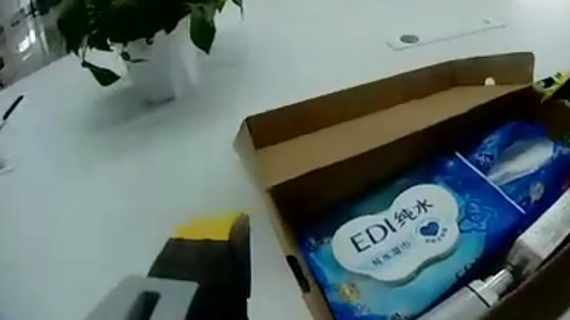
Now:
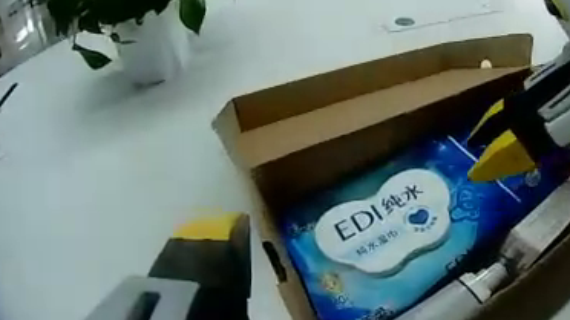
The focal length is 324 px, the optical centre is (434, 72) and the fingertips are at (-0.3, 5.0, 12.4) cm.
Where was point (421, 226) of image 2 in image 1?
[432, 237]
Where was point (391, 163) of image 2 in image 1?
[402, 178]
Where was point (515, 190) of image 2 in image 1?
[520, 202]
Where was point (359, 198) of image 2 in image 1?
[373, 212]
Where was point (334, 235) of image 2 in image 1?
[351, 247]
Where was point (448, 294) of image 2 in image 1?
[458, 300]
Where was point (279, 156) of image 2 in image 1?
[297, 175]
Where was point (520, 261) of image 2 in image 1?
[525, 267]
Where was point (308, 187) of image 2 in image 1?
[324, 203]
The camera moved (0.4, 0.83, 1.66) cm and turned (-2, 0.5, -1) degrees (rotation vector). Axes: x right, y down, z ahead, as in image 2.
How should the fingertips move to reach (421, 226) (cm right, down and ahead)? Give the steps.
In image 1: (432, 237)
Lens distortion: too large to triangulate
Depth by eye: about 21.4 cm
Right of the camera: about -0.9 cm
Down from the camera: about 11.0 cm
From the fingertips = (right, down, depth) - fingertips = (-0.9, 11.0, 21.4) - (-0.3, 5.0, 12.4) = (-0.6, 6.0, 9.0) cm
Between the fingers? no
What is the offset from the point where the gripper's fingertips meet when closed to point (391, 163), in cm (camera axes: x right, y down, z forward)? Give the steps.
In image 1: (402, 178)
Lens distortion: small
Corrected for the turn = (402, 178) rotated by (2, -0.5, 1) degrees = (398, 165)
Disparity in x = 398 - 391 = 7 px, too small to triangulate
Depth by eye: about 26.4 cm
Right of the camera: about -3.6 cm
Down from the camera: about 7.6 cm
From the fingertips = (right, down, depth) - fingertips = (-3.6, 7.6, 26.4) - (-0.3, 5.0, 12.4) = (-3.3, 2.6, 14.0) cm
Between the fingers? no
